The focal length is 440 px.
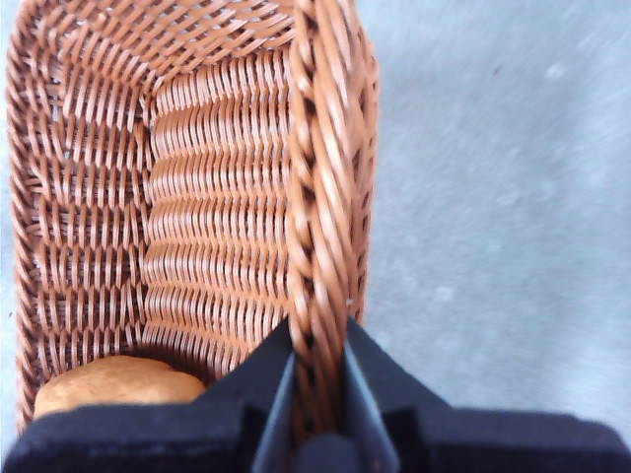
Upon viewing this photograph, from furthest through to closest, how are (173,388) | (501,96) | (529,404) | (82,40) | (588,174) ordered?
(501,96) → (588,174) → (529,404) → (82,40) → (173,388)

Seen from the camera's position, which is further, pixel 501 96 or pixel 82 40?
pixel 501 96

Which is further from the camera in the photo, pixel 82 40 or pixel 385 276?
pixel 385 276

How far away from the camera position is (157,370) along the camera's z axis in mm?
197

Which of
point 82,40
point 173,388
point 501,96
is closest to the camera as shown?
point 173,388

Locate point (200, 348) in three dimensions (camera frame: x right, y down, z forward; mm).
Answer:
(-57, 53, 208)

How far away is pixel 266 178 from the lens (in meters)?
0.192

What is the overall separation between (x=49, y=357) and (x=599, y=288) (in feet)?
1.053

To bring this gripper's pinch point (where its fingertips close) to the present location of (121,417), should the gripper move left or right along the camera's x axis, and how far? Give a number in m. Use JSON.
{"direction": "left", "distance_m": 0.025}

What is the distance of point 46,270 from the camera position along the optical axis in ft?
0.677

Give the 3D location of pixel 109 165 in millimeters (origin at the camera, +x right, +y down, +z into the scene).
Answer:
(-110, -36, 231)

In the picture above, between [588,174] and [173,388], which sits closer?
[173,388]

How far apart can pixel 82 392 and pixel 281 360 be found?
0.432 ft

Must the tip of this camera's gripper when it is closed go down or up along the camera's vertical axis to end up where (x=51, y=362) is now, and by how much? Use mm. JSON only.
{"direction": "down", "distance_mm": 33}

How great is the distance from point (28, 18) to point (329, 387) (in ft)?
0.678

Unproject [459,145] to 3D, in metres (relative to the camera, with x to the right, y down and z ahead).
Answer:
(0.104, -0.069, 0.340)

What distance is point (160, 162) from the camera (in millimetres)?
242

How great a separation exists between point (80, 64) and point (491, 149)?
271 mm

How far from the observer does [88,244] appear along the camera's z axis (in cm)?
22.3

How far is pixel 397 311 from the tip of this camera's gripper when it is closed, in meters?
0.199

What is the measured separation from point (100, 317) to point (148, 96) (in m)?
0.120

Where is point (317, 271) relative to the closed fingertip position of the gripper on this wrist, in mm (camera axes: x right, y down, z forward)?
(-1, -18, -35)

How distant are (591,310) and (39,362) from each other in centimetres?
31.7

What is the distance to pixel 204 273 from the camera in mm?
210

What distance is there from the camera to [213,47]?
0.205 meters

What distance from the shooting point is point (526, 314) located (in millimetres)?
300

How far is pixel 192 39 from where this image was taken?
20.2 centimetres
